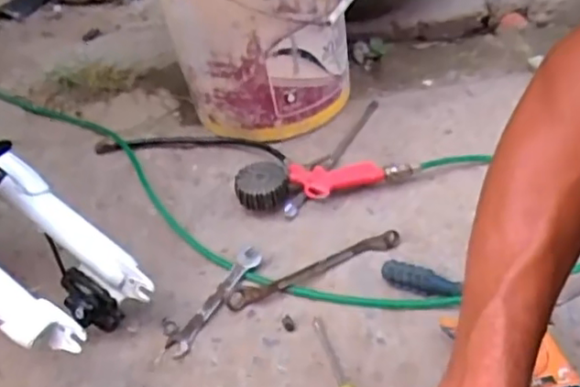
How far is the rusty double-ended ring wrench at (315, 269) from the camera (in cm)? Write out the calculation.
Opposite edges: (225, 302), (398, 233)
Real size parallel to the image plane ≈ 23.3 cm
Size in pixels = √((398 − 225)² + (302 − 233)²) = 186 px
Focal length ≈ 610 px
Depth = focal length × real size ÷ size in pixels = 610 × 23.3 ÷ 186 = 76.4 cm
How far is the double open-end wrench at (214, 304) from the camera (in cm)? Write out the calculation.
Opposite edges: (260, 253), (172, 355)
Real size parallel to the image plane ≈ 16.6 cm
Size in pixels = √((260 − 172)² + (355 − 253)²) = 135 px
Depth = focal length × real size ÷ size in pixels = 610 × 16.6 ÷ 135 = 75.0 cm
